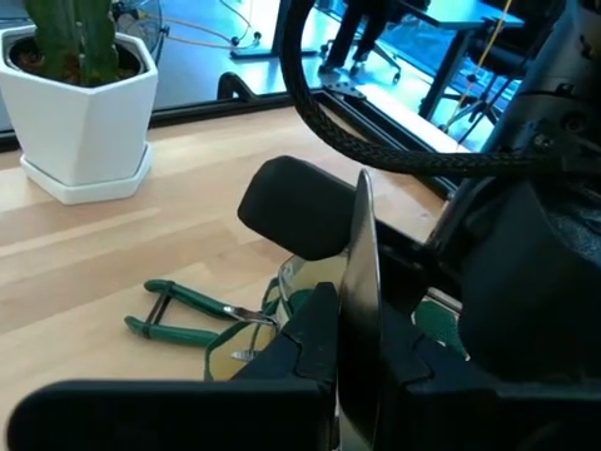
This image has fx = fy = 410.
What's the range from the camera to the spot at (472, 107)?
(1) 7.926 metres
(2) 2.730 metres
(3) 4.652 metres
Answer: 2
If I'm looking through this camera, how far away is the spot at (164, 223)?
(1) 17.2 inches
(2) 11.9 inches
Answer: 1
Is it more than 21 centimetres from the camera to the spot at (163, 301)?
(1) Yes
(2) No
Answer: 1
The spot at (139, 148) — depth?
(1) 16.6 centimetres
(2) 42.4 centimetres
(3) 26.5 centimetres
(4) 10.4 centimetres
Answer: 2
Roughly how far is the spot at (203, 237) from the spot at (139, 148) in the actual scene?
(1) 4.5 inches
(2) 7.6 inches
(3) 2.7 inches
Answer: 1
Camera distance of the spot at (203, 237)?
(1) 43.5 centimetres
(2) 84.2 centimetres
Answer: 1
